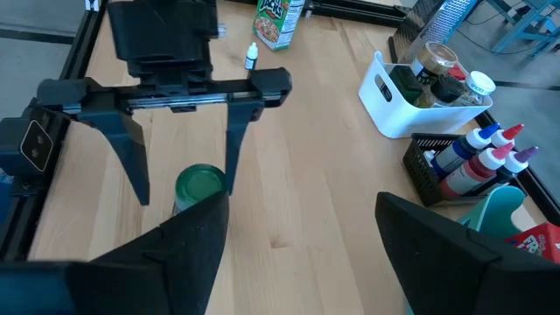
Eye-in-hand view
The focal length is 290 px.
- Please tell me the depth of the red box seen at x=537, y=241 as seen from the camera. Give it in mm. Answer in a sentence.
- The camera sees the red box seen at x=537, y=241 at a depth of 291 millimeters.
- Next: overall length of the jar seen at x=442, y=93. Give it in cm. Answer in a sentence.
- The longest visible dimension of the jar seen at x=442, y=93 is 6.4 centimeters.
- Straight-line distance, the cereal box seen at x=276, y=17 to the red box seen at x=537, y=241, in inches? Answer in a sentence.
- The distance of the cereal box seen at x=276, y=17 from the red box seen at x=537, y=241 is about 19.0 inches.
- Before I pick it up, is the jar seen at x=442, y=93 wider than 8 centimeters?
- No
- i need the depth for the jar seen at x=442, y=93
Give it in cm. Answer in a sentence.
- From the viewpoint of this photo, the jar seen at x=442, y=93 is 43.1 centimeters away.
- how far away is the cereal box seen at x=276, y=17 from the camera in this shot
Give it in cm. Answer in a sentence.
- The cereal box seen at x=276, y=17 appears at a camera distance of 50.7 centimeters.
